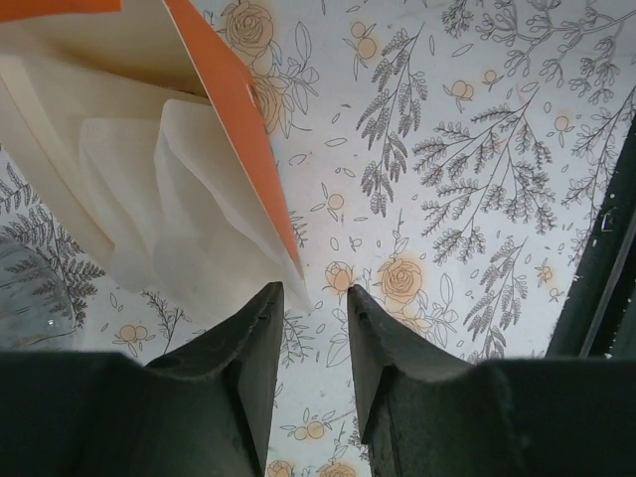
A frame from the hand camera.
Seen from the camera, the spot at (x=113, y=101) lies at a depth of 4.6 inches.
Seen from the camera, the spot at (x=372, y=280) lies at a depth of 9.6 inches.
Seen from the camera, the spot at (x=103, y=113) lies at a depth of 4.5 inches.
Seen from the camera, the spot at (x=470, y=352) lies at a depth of 10.1 inches.
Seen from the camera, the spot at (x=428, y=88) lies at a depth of 9.0 inches.
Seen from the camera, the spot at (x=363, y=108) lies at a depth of 8.9 inches.
